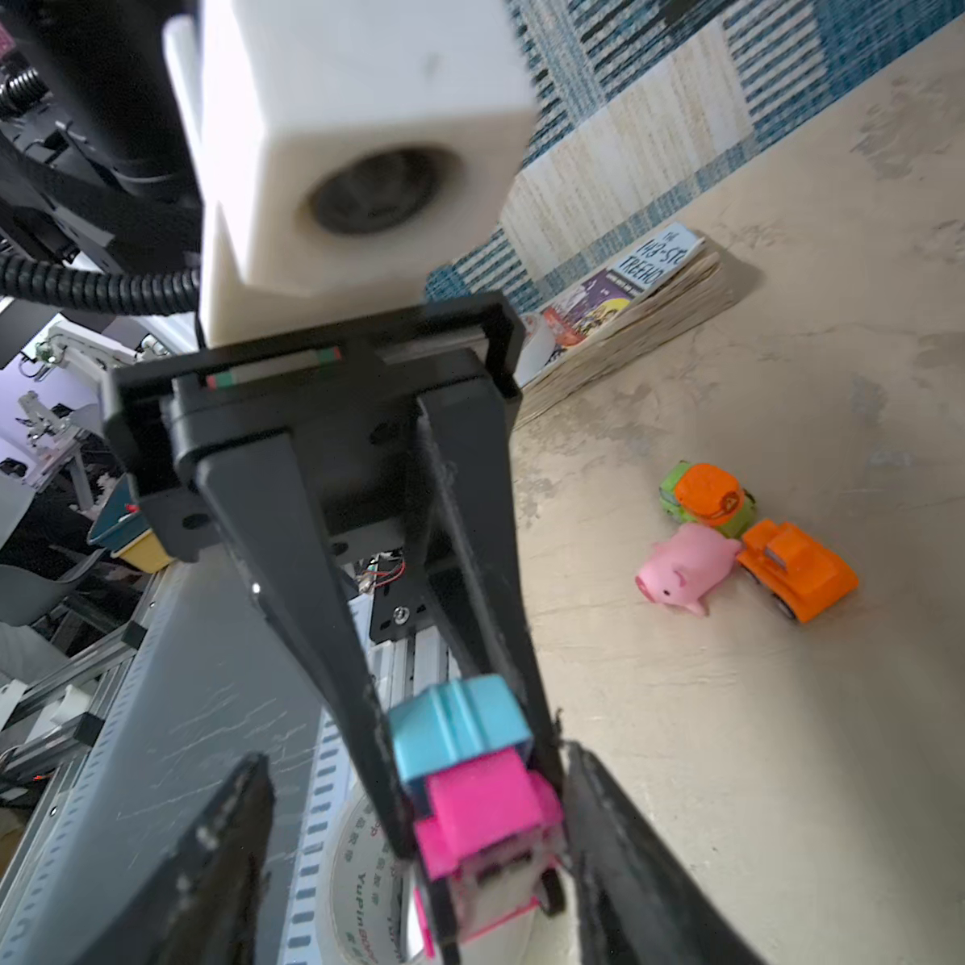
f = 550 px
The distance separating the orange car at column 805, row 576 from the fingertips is 21.8 cm.
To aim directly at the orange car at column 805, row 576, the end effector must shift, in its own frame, down.
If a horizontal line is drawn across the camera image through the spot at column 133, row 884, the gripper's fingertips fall above it.
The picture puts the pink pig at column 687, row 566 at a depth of 26.7 cm.
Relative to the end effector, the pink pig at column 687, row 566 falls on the right.
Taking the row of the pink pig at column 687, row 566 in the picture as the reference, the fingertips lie below it.
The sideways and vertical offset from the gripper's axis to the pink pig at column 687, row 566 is 13.4 cm to the right and 6.9 cm down.
